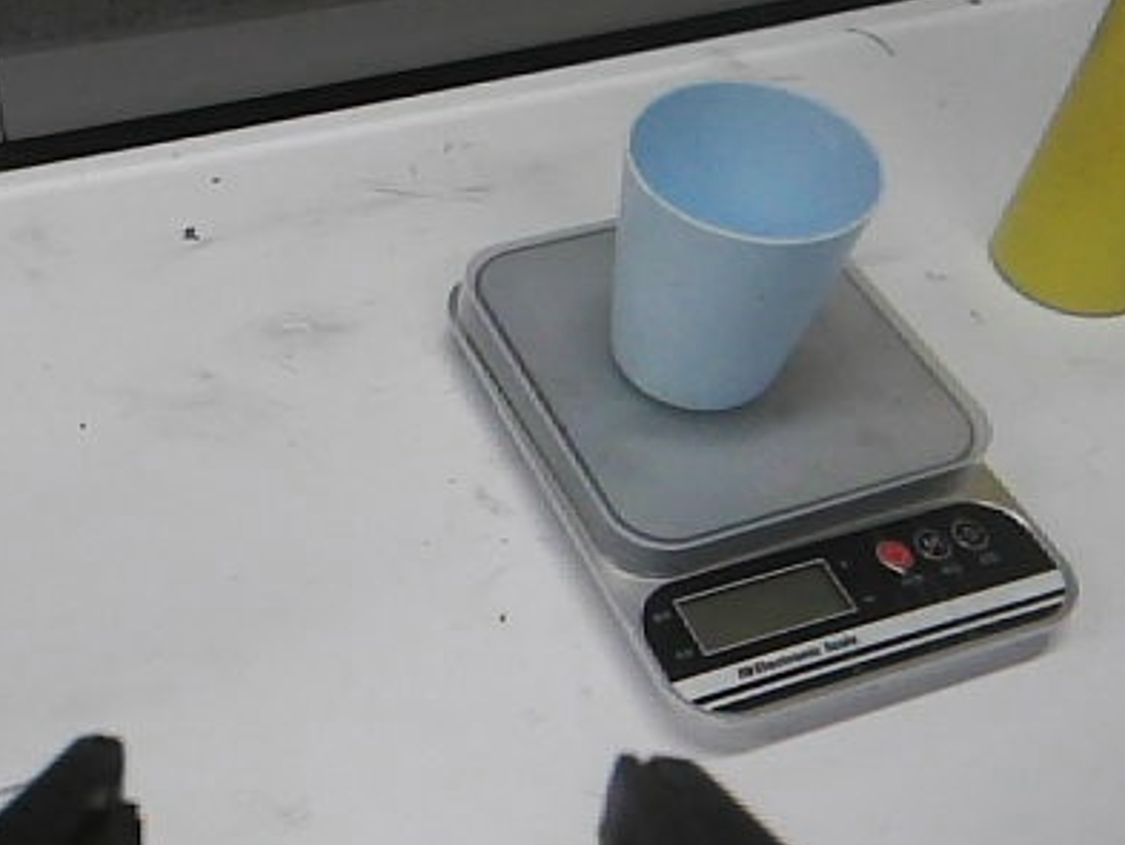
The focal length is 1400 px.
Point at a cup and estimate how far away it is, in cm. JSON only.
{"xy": [751, 184], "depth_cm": 44.6}
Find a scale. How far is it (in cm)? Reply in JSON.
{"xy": [808, 554], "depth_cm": 44.7}
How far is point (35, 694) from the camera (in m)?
0.424
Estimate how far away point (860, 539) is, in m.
0.453
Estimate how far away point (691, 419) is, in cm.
46.0
